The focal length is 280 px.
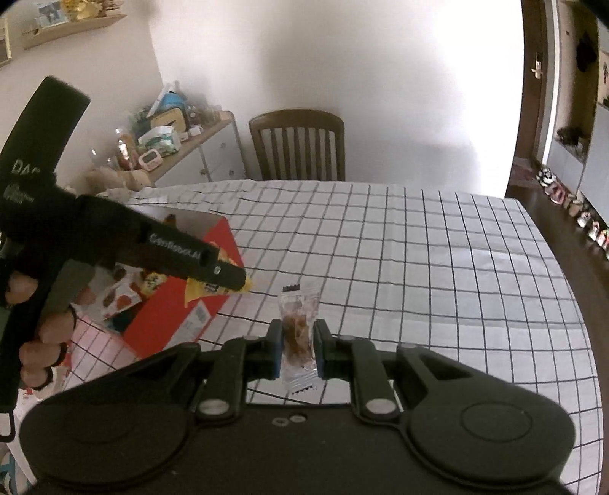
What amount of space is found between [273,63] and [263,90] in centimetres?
13.1

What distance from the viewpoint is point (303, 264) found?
43.0cm

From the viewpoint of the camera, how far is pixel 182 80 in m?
1.055

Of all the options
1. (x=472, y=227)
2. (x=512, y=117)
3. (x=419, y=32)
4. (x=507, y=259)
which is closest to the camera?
(x=507, y=259)

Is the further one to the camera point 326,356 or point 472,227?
point 472,227

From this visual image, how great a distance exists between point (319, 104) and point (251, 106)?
30.5cm

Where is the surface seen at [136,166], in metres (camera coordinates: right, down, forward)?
(-0.524, -0.301, 0.774)

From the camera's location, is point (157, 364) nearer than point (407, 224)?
Yes

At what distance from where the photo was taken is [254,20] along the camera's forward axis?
81.7 centimetres

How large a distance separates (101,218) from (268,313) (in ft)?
0.947

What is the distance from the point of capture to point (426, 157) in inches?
42.04

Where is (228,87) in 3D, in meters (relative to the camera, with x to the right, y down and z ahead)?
(-0.309, -0.756, 1.055)

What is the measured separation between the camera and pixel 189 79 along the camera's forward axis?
3.436 ft

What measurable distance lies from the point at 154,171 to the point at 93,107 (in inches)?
17.08

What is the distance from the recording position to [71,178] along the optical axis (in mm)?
730

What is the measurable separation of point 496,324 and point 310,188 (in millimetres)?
445

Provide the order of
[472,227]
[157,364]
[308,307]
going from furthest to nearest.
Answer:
[472,227] → [308,307] → [157,364]

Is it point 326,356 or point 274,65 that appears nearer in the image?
point 326,356

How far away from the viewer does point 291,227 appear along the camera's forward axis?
0.503m

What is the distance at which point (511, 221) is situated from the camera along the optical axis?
432mm

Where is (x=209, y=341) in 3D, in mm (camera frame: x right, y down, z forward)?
(-117, 108, 348)

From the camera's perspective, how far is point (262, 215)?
1.780 feet

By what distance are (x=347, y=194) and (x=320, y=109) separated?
696 millimetres
